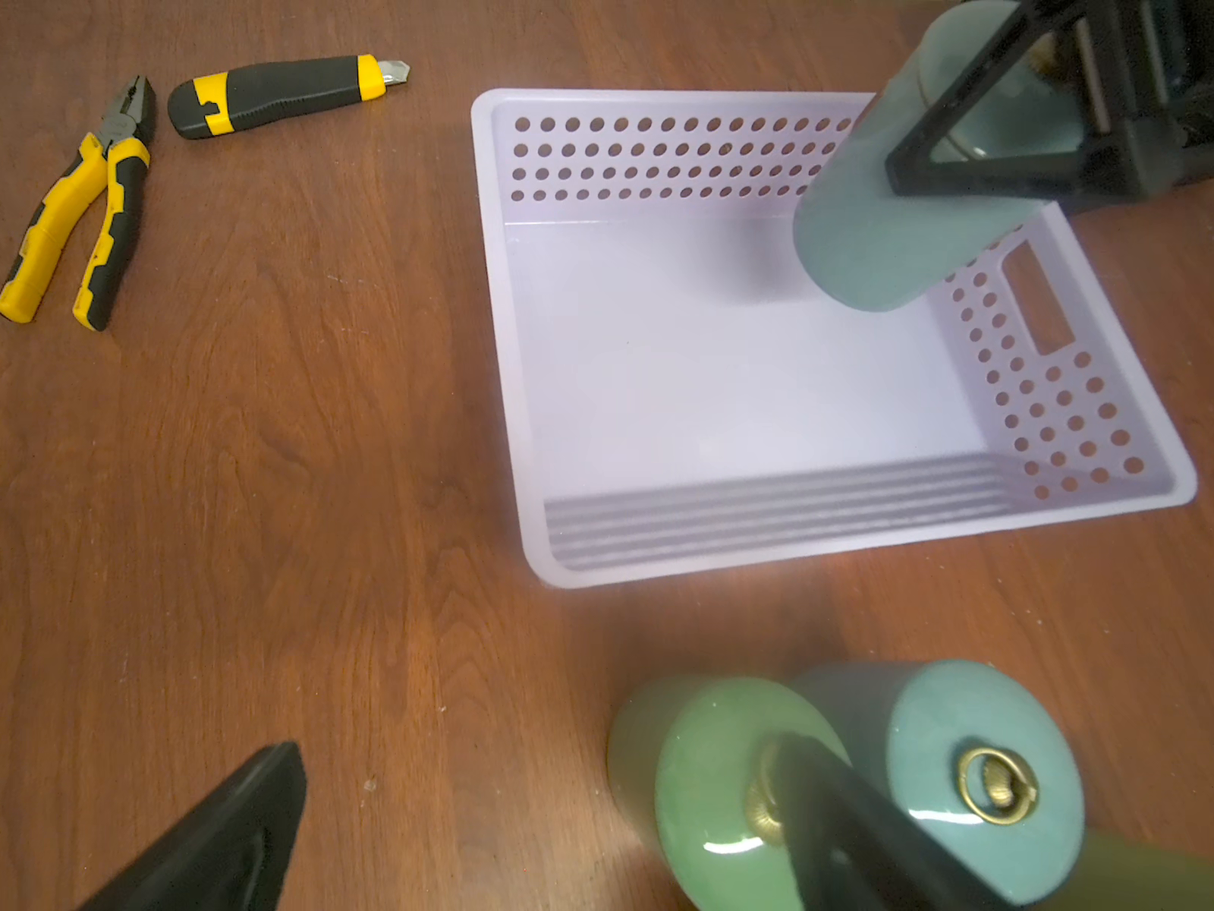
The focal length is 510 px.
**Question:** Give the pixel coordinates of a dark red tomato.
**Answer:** not in view

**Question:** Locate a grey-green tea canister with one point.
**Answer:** 864,237

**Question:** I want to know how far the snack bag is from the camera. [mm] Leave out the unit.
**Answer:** not in the image

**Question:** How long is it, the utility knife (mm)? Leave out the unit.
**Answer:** 155

